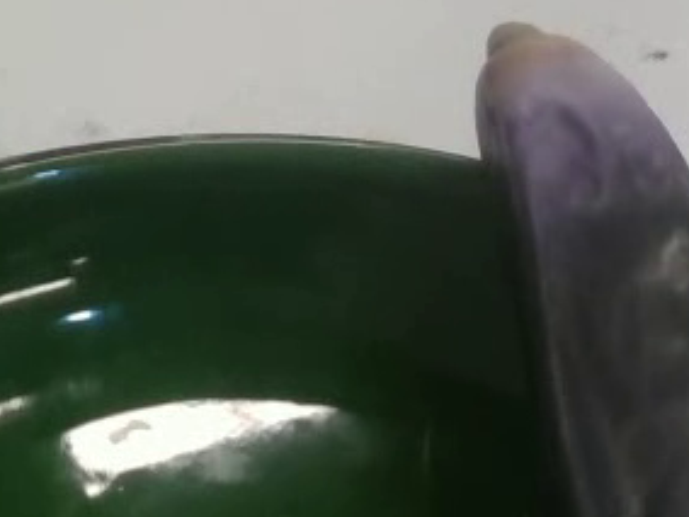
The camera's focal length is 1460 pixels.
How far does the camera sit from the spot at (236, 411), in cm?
25.2 centimetres.
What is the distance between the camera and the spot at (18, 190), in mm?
251 millimetres.
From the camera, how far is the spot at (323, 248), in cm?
26.3 centimetres.
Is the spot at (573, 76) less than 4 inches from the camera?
No.
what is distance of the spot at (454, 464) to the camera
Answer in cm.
24.6 centimetres.
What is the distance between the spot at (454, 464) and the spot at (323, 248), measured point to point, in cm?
4.6 centimetres.
